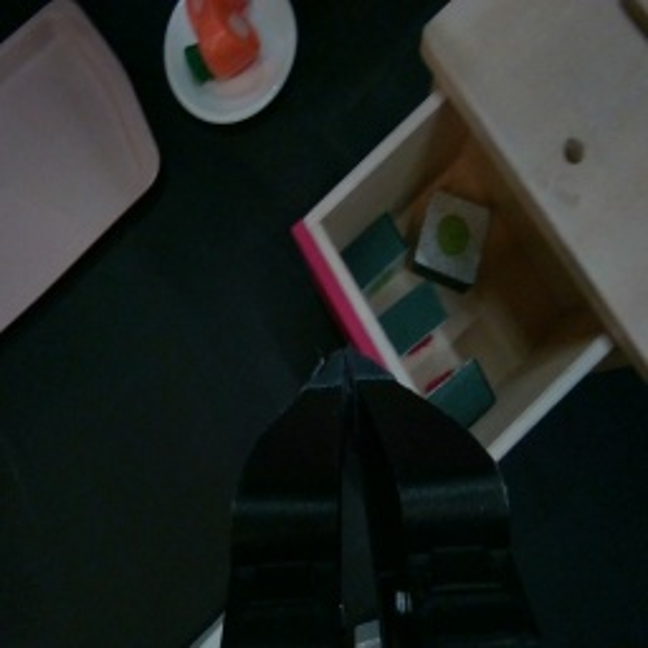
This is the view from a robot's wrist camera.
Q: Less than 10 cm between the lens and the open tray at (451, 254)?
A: no
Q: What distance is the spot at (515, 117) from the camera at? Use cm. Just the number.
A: 17
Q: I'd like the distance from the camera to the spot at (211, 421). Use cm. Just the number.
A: 26
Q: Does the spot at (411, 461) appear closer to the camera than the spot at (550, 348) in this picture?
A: yes
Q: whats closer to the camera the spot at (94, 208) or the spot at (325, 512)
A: spot at (325, 512)
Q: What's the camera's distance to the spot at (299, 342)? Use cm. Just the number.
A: 26
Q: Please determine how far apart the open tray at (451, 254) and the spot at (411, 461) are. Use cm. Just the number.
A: 17
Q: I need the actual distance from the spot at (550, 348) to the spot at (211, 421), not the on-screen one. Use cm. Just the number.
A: 21
